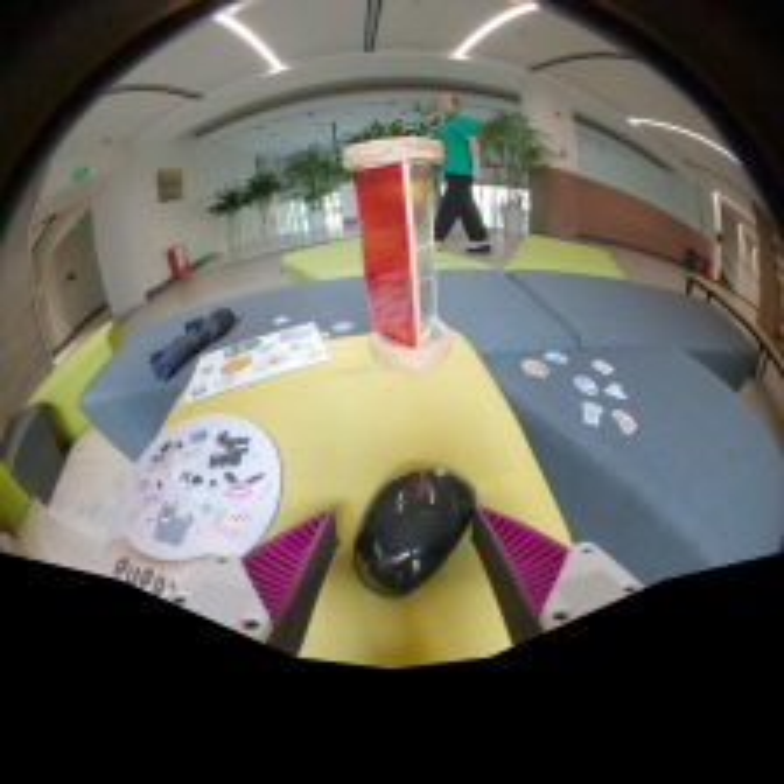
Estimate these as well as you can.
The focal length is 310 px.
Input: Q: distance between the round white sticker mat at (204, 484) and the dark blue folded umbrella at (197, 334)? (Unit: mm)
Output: 453mm
